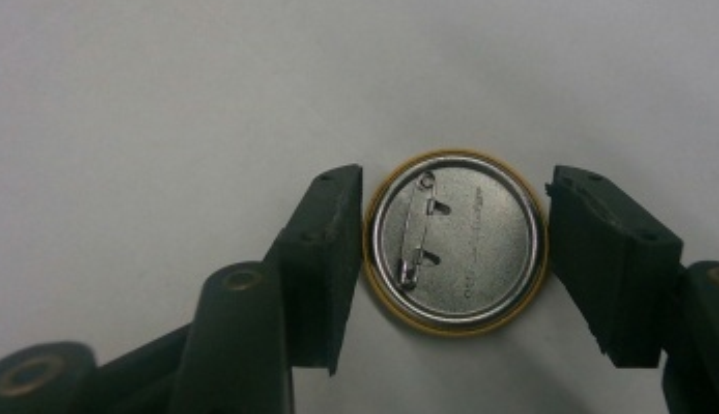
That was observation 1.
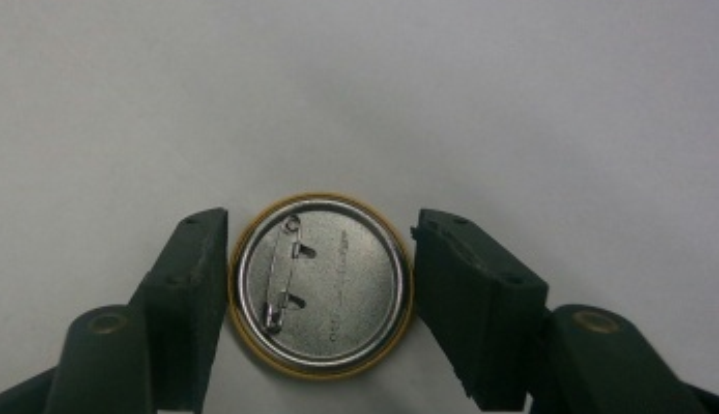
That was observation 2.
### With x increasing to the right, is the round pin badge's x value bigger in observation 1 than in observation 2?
Yes.

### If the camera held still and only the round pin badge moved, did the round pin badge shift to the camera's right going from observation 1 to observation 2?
No.

